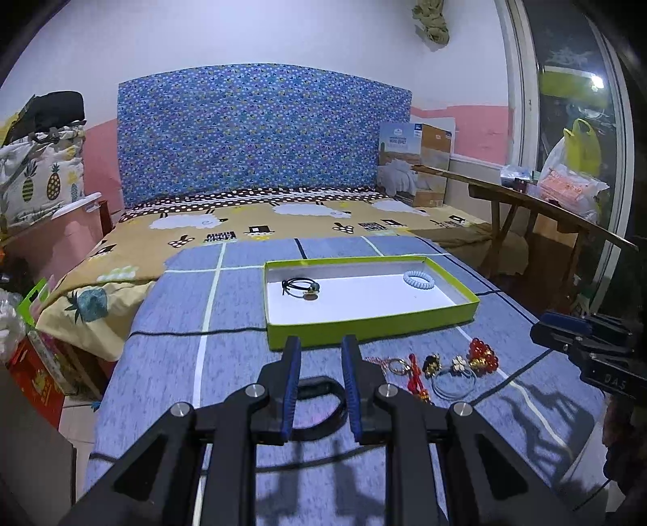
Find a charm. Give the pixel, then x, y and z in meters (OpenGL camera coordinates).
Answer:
(301,287), at (-0.025, -0.013, -0.335)

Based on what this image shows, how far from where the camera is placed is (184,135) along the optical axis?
1.092m

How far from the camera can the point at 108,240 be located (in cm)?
70.1

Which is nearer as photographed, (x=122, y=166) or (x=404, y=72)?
(x=122, y=166)

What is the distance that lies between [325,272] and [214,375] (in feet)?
0.759

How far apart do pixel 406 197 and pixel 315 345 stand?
1379 millimetres

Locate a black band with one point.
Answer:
[319, 400]

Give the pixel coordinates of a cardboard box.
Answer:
(416, 161)

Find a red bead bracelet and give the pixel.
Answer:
(481, 356)

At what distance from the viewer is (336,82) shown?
1227mm

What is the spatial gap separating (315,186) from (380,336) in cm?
142.8

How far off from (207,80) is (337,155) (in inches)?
38.09

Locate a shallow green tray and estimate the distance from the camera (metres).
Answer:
[364,325], 0.255 metres

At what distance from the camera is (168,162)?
112.7 centimetres

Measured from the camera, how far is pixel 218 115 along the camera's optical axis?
1.112 m

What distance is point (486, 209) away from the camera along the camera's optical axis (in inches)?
46.95

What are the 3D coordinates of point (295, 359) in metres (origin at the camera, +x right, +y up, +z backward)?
(-0.010, -0.035, -0.102)

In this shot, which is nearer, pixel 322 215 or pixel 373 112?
pixel 322 215

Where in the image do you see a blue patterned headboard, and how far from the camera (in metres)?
(263, 130), 1.249 metres

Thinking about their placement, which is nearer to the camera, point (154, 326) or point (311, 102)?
point (154, 326)

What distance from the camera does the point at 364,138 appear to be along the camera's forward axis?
147.2 centimetres

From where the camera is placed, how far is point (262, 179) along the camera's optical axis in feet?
4.586

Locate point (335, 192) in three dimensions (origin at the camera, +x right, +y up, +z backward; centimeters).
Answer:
(9.7, 52.3, -146.4)
